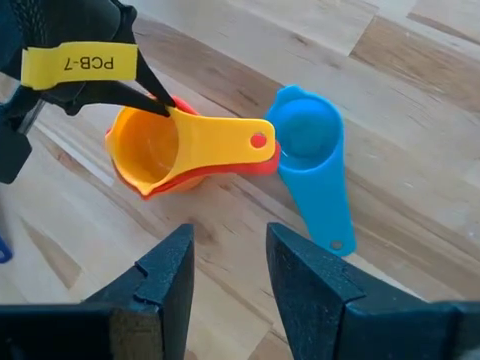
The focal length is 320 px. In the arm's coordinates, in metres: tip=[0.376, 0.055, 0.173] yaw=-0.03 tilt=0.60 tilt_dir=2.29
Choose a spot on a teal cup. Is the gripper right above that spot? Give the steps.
Teal cup: at (312, 150)
Spot straight below the gripper: (305, 218)
Offset right in the image ≈ 0.007 m
Offset up in the image ≈ 0.053 m
Image right, in the arm's axes = (cos(yaw), sin(yaw)) = (cos(-0.03), sin(-0.03)) = (1.000, -0.030)
Image up, in the arm's axes = (-sin(yaw), cos(yaw)) = (0.030, 1.000)
Move = offset right × image right + offset up × image up = 0.007 × (1.000, -0.030) + 0.053 × (0.030, 1.000) = (0.009, 0.053) m
New position = tip + move = (0.376, 0.055) + (0.009, 0.053) = (0.385, 0.108) m
Length of the move = √(0.009² + 0.053²) = 0.054 m
Lined up (within 0.02 m)? 0.054 ≥ 0.02, so no
